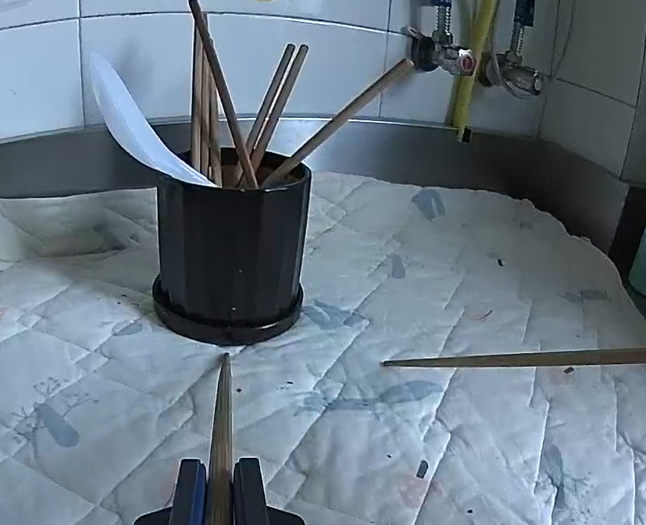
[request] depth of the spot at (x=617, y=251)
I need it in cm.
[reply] It's 59.5cm away.
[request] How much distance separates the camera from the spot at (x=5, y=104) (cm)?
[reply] That's 34.7cm.
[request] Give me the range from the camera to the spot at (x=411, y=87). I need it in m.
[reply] Close to 0.556m.
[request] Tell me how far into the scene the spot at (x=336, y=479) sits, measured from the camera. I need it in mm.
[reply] About 226mm from the camera.
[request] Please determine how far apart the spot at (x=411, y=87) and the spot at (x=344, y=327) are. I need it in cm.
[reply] Estimated: 34.7cm.
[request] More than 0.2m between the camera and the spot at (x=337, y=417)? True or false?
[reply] True.
